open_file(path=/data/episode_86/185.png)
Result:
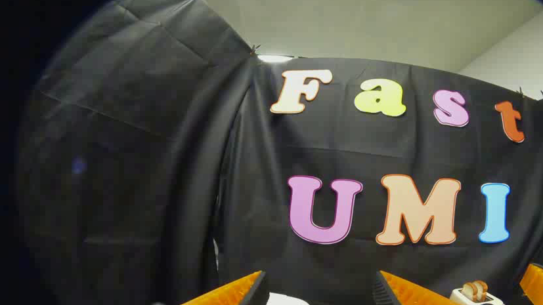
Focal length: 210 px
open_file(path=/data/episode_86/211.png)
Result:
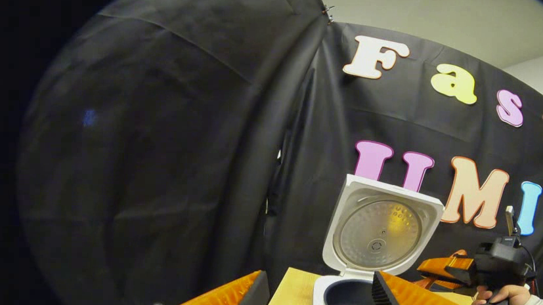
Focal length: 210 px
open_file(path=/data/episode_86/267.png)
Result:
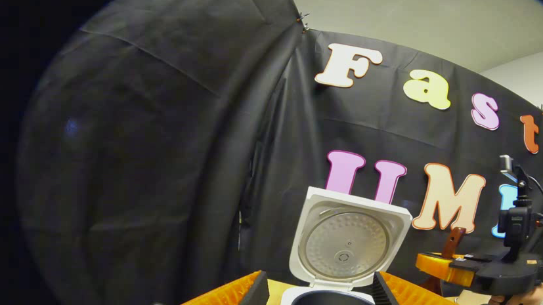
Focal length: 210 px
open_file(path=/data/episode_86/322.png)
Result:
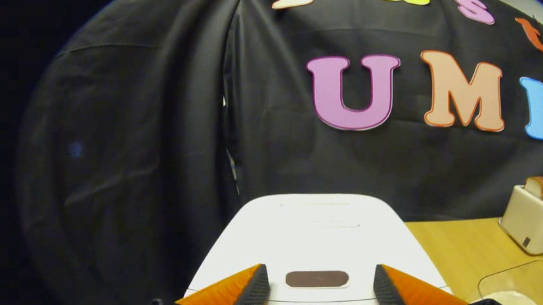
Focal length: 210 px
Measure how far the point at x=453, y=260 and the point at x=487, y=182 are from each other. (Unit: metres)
roughly 0.409 metres
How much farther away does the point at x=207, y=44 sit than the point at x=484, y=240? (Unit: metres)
roughly 0.313 metres
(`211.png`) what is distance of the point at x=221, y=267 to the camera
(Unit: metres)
roughly 0.588 metres
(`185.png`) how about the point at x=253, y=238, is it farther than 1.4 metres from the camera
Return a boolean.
false
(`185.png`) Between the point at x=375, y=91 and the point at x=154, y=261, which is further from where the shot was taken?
the point at x=375, y=91
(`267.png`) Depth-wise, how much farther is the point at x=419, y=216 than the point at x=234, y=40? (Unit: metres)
roughly 0.080 metres
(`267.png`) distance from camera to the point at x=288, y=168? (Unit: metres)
roughly 0.787 metres
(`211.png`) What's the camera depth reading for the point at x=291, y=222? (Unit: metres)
roughly 0.736 metres
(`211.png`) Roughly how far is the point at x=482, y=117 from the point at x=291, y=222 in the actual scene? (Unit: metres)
roughly 0.971 metres
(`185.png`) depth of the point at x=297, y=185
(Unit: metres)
roughly 0.830 metres
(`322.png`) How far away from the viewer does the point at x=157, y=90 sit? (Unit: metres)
roughly 0.469 metres
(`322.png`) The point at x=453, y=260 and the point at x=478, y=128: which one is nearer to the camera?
the point at x=453, y=260
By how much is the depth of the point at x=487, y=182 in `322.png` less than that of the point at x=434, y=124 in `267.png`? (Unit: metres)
0.240 metres
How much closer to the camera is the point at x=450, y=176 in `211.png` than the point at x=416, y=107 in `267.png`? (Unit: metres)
0.140 metres
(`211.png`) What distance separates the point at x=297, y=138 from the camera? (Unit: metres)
roughly 0.774 metres
